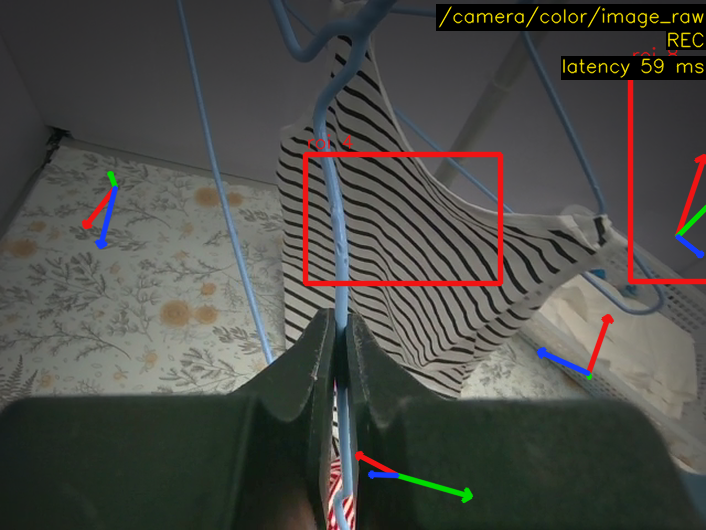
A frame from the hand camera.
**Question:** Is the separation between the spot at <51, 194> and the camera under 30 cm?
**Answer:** no

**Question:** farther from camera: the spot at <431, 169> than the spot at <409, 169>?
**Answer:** yes

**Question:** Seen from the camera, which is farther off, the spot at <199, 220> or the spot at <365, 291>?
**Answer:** spot at <199, 220>

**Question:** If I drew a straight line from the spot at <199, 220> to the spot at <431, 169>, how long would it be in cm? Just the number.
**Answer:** 37.5

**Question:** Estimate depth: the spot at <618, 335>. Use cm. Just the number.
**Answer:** 69.0

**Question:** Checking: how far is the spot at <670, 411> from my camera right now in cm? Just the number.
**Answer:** 64.6

